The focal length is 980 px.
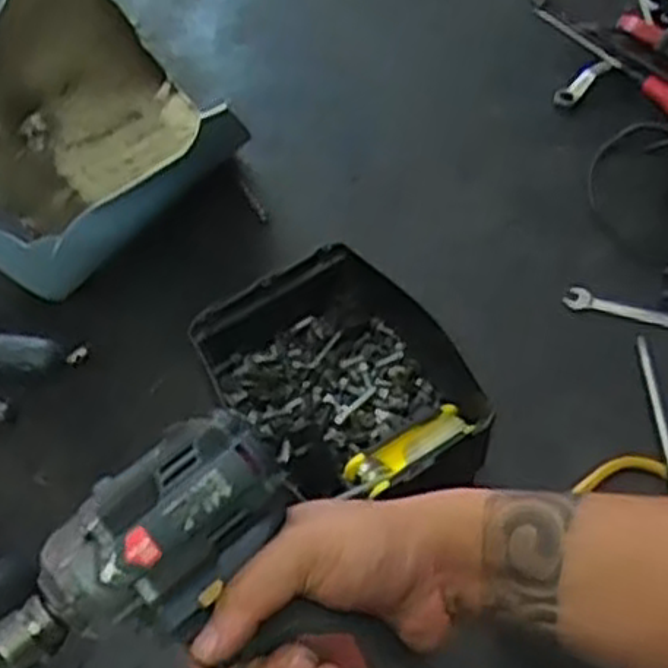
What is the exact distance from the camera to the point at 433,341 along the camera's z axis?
833 mm

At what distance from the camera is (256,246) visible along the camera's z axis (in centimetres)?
101.7

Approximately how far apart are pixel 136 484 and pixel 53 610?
65 millimetres

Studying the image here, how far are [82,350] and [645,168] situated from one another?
0.593m

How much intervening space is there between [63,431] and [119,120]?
1.181 ft

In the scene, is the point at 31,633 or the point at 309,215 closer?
the point at 31,633

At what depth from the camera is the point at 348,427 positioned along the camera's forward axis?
814 mm

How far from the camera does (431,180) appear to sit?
3.518 ft

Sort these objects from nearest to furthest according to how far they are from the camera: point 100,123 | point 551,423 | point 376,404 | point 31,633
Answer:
point 31,633 < point 376,404 < point 551,423 < point 100,123

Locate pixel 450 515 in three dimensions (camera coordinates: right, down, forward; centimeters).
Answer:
(5.5, 8.5, 45.7)

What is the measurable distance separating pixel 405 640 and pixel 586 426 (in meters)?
0.513

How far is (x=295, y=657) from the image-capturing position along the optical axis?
44.0 cm

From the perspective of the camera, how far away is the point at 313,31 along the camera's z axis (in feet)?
4.303

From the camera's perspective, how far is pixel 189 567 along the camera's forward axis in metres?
0.430

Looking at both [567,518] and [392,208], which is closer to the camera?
[567,518]

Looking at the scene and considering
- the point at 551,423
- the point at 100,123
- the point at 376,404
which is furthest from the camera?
the point at 100,123

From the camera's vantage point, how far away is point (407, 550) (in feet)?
1.451

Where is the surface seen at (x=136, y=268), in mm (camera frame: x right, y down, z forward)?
(-189, -63, 938)

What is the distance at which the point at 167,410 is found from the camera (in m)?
0.951

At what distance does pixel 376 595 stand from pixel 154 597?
9.9cm

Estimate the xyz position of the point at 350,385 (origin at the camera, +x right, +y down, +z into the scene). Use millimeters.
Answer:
(14, 44, 839)

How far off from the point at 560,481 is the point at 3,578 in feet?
1.663

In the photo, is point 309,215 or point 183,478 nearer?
point 183,478
